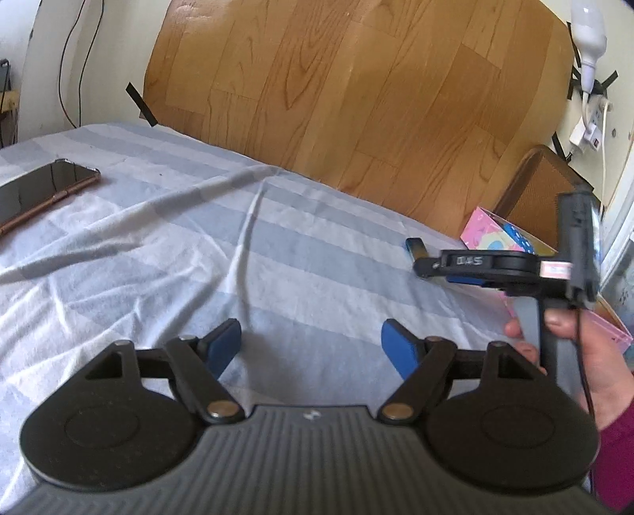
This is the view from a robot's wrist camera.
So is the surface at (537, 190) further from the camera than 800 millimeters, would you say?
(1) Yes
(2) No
(2) No
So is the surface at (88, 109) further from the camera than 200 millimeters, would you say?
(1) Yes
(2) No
(1) Yes
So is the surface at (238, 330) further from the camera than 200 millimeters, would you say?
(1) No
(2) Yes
(1) No
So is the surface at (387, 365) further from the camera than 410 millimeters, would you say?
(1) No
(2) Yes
(1) No
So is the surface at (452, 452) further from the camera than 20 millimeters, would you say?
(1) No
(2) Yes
(2) Yes
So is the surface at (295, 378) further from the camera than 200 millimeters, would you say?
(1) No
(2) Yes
(1) No
